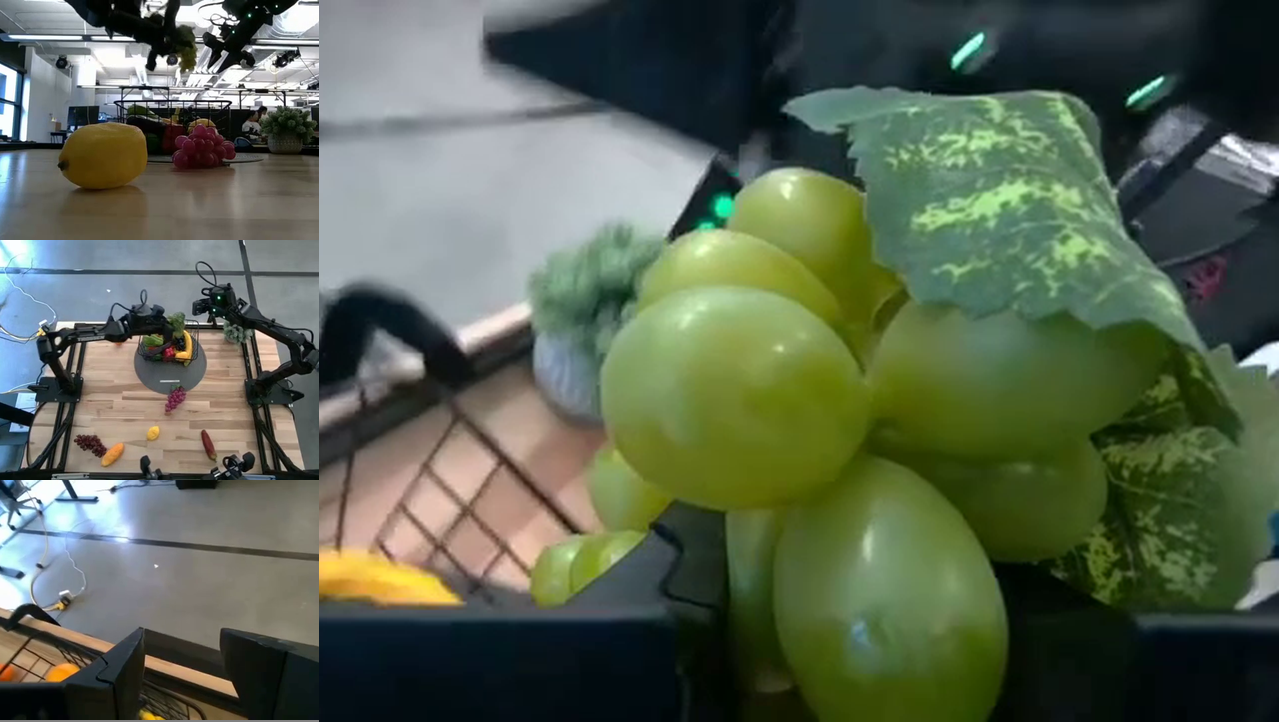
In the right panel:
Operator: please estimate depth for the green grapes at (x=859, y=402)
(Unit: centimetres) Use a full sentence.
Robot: The distance from the camera to the green grapes at (x=859, y=402) is 6.8 cm.
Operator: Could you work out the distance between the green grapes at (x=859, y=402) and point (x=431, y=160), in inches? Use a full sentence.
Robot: The straight-line distance between the green grapes at (x=859, y=402) and point (x=431, y=160) is 98.5 in.
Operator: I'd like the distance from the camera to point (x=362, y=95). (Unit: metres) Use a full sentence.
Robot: The camera sees point (x=362, y=95) at a depth of 2.128 m.
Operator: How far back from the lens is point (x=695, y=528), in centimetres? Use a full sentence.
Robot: The camera sees point (x=695, y=528) at a depth of 7.4 cm.
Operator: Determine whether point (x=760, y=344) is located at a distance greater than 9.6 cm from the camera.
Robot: No
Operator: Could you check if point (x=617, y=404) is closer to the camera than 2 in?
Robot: No
